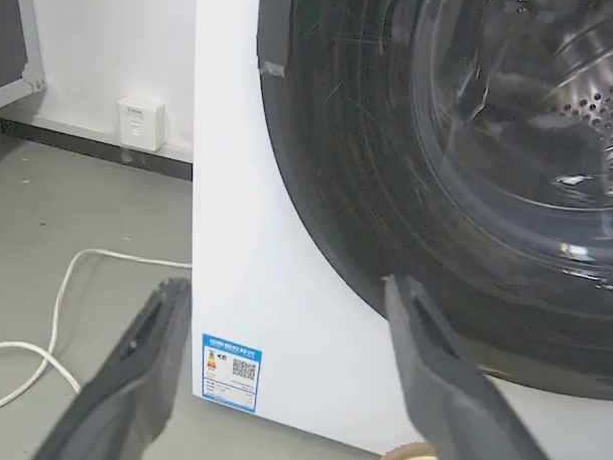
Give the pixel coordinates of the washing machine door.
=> <610, 143>
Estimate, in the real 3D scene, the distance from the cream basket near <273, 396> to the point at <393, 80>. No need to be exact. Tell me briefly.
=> I can't tell, because I don't see any cream basket.
